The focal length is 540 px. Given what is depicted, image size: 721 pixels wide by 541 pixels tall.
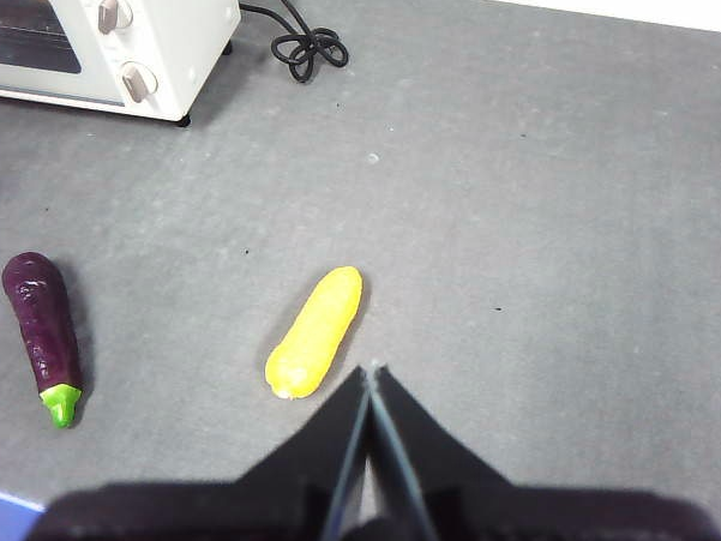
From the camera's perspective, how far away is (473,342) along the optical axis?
47.8 cm

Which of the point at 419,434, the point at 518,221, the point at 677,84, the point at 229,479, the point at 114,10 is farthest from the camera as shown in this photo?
the point at 677,84

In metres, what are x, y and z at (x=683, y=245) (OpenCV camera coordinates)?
(0.325, -0.025, 0.539)

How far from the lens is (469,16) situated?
2.508 feet

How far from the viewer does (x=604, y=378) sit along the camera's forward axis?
0.459 meters

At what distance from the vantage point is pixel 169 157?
602mm

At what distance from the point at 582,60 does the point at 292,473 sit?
2.492 feet

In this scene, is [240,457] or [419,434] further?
[240,457]

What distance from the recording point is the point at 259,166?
59.8 centimetres

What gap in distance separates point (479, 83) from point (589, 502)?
27.07 inches

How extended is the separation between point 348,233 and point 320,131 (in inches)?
6.01

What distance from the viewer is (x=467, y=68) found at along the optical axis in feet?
2.289

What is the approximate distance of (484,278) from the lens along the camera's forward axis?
0.516m

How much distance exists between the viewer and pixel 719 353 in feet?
1.550

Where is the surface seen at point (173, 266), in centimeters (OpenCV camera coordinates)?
(-17.8, -0.3, 52.2)

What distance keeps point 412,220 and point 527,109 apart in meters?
0.228

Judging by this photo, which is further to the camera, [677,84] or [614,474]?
[677,84]

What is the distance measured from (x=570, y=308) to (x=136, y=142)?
1.622 ft

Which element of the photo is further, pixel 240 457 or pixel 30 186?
pixel 30 186

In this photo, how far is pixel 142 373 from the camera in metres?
0.460

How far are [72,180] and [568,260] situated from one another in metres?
0.518

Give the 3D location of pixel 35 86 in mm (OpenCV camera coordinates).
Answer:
(-350, -198, 594)

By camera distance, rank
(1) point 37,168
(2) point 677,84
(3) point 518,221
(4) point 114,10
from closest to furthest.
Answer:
(4) point 114,10, (3) point 518,221, (1) point 37,168, (2) point 677,84
